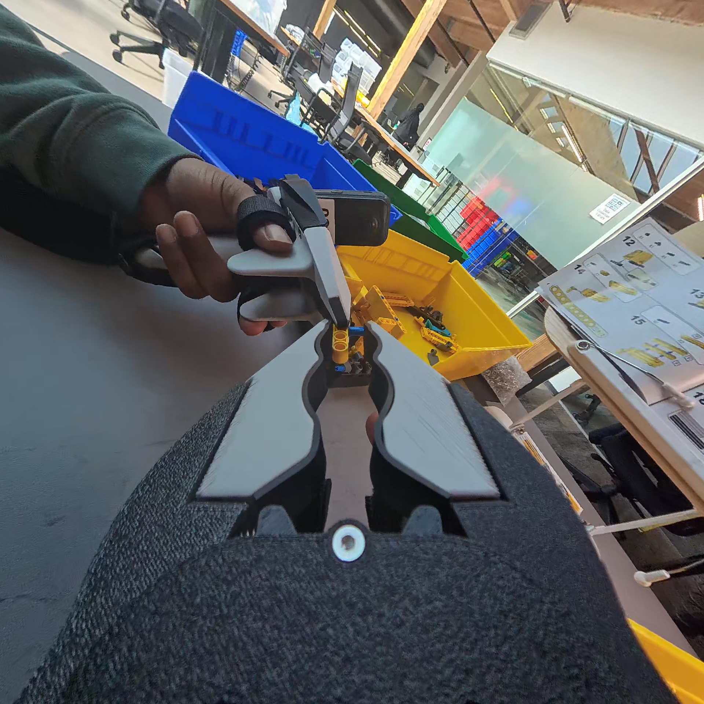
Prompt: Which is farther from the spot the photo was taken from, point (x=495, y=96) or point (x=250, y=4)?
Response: Point (x=495, y=96)

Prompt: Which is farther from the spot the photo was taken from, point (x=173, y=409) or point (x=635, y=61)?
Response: Point (x=635, y=61)

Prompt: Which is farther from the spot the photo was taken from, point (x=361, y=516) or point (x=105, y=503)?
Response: Point (x=361, y=516)

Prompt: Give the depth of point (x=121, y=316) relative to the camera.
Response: 21.4 centimetres

